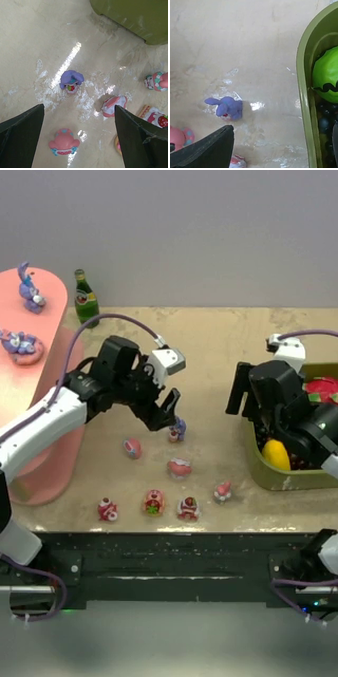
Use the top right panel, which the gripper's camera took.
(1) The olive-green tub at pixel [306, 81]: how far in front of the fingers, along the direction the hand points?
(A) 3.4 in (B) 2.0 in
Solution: A
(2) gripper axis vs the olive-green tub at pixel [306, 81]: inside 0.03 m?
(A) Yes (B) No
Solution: B
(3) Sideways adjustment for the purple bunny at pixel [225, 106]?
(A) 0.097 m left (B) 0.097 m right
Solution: A
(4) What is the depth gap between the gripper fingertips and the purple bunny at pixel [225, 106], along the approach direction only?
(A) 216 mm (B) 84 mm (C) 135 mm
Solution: C
